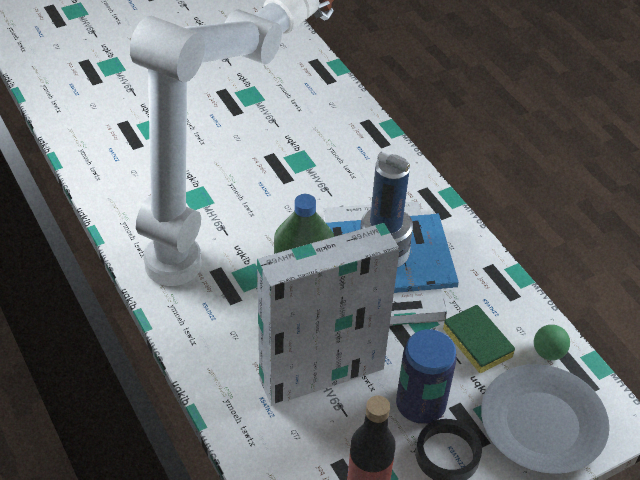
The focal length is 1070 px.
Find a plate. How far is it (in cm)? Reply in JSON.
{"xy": [545, 418], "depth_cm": 161.6}
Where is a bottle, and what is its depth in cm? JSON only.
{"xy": [372, 444], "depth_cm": 138.9}
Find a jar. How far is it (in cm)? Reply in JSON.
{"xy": [426, 376], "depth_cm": 151.3}
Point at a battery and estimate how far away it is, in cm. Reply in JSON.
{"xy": [393, 161], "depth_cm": 161.8}
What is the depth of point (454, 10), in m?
3.418
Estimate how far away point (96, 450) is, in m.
1.663
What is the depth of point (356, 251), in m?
1.451
